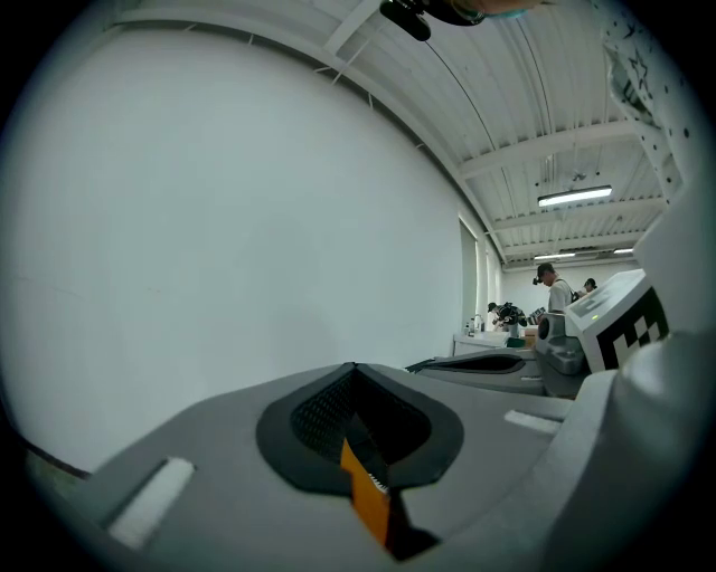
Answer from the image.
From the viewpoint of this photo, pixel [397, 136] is 47.9 inches away.
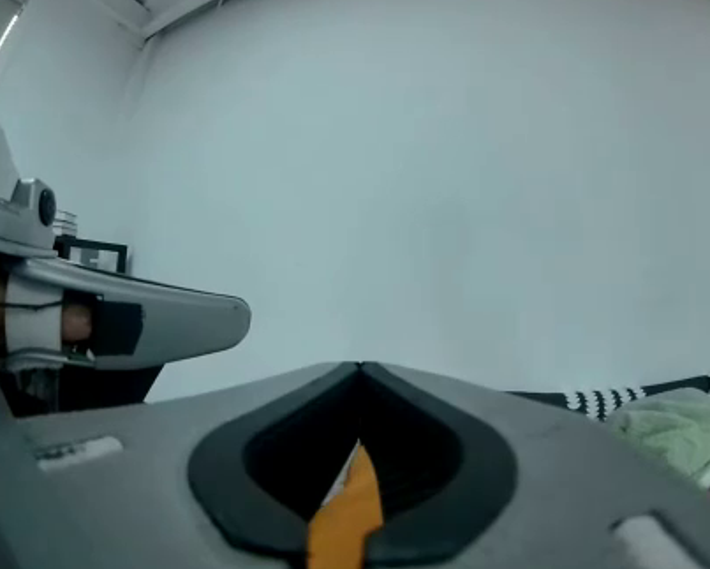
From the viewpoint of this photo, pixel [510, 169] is 28.8 inches away.
